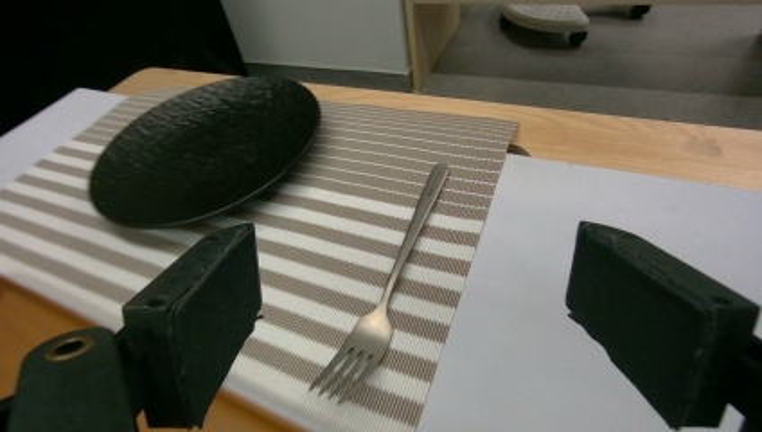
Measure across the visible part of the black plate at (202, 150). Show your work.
True size ≈ 20.2 cm
Edges: (94, 206), (312, 96)
Apparent size = √((312 - 94)² + (206 - 96)²) = 244 px
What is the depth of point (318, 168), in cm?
32.9
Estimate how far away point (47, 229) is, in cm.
33.0
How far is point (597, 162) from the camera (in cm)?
29.3
